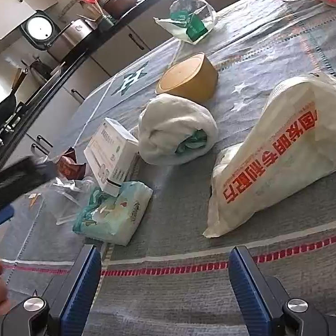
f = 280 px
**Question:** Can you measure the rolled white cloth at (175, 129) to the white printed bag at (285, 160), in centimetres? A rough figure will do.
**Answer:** 9 cm

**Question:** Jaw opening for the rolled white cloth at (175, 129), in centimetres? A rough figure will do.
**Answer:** 6 cm

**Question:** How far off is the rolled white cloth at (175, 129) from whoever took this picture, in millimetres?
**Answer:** 201 mm

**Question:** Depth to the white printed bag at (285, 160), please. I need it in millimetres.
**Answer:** 141 mm

